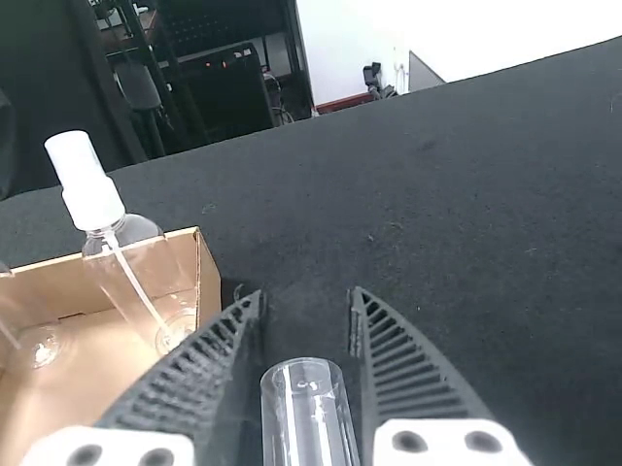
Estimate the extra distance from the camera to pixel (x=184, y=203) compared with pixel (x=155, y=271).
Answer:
It's 15.0 cm farther away.
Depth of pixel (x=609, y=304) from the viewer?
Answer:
It's 23.1 cm away.
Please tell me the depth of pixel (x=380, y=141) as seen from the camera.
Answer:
I'd estimate 36.5 cm.
